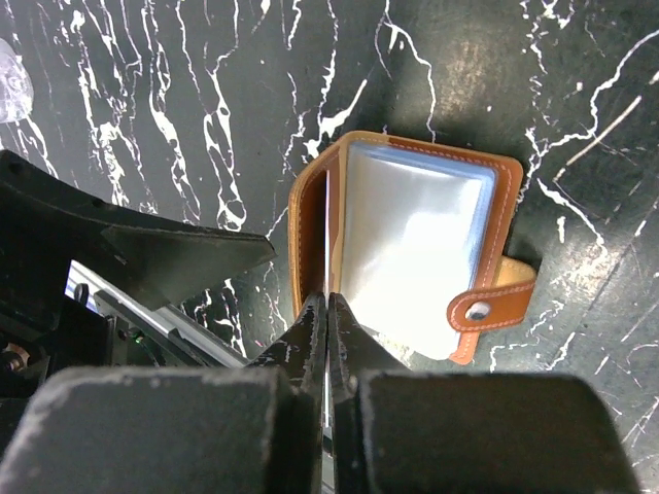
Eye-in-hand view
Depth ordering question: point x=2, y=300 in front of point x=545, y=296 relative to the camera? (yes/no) Yes.
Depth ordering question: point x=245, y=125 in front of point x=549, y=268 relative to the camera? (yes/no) No.
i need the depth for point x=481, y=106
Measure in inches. 6.1 inches.
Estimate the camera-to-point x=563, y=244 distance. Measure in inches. 6.2 inches.
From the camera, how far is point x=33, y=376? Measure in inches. 5.9 inches.
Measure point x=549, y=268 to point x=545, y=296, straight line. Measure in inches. 0.6 inches.
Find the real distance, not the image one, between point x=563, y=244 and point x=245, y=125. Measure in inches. 6.8 inches.
